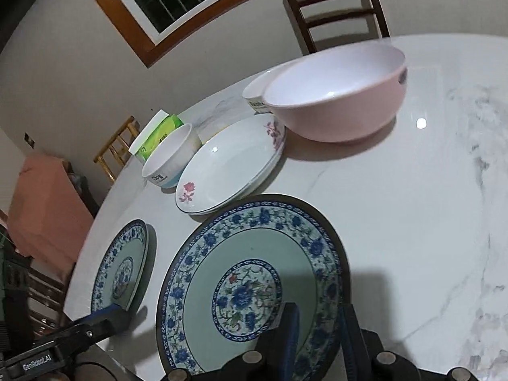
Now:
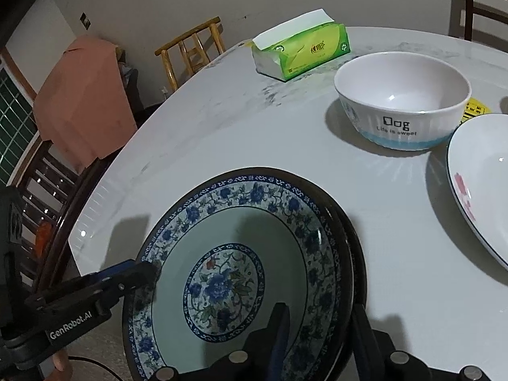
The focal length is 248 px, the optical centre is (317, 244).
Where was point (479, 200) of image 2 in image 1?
[207, 188]
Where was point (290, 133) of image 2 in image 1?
[148, 200]
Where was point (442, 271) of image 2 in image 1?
[183, 231]
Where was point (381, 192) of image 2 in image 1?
[170, 210]
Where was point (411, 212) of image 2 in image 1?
[178, 212]
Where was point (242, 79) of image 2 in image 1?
[137, 173]
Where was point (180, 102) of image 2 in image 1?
[110, 200]
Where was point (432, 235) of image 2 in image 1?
[182, 218]
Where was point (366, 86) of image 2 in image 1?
[165, 159]
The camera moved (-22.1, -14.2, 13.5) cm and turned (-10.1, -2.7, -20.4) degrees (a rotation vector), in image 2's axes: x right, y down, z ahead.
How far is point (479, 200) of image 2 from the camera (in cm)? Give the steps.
Match in image 1: (207, 188)
Lens distortion: too large to triangulate
Depth: about 16.4 cm
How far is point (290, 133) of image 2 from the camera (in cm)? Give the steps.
Match in image 1: (148, 200)
Lens distortion: too large to triangulate
Depth: about 24.5 cm
